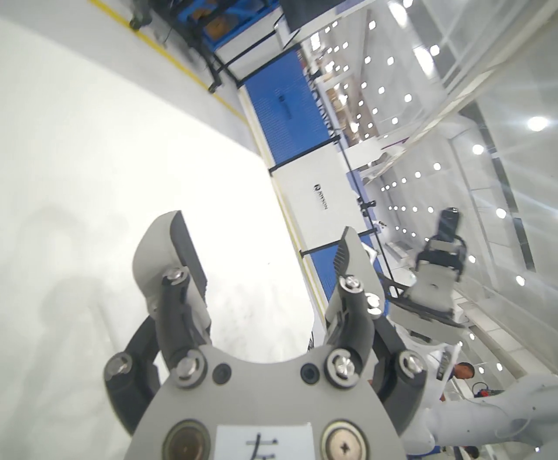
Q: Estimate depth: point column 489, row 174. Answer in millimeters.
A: Approximately 3744 millimeters.
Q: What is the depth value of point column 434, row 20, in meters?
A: 3.073 meters.
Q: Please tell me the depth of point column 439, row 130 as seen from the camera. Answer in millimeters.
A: 4446 millimeters or so.
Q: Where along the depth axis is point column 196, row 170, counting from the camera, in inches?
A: I'd estimate 13.5 inches.
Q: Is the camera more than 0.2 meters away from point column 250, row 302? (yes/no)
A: Yes.
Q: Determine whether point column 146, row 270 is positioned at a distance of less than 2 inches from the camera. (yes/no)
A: No.
